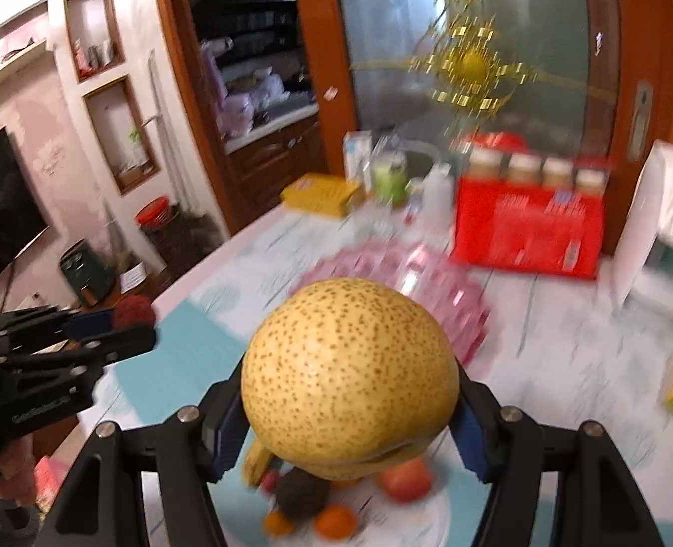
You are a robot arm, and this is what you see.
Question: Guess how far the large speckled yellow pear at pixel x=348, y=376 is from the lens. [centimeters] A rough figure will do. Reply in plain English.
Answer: The distance from the camera to the large speckled yellow pear at pixel x=348, y=376 is 6 cm.

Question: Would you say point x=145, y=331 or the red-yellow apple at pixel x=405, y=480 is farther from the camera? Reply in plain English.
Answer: As for point x=145, y=331 and the red-yellow apple at pixel x=405, y=480, the farther away is the red-yellow apple at pixel x=405, y=480.

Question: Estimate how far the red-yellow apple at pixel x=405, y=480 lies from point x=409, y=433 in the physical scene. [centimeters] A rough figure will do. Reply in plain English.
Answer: A string stretched from point x=409, y=433 to the red-yellow apple at pixel x=405, y=480 would measure 24 cm.

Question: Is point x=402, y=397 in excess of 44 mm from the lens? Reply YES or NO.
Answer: YES

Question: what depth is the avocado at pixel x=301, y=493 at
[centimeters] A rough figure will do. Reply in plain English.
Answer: The avocado at pixel x=301, y=493 lies at roughly 25 cm from the camera.

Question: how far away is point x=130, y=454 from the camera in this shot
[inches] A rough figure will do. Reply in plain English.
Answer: The estimated depth of point x=130, y=454 from the camera is 2 in.

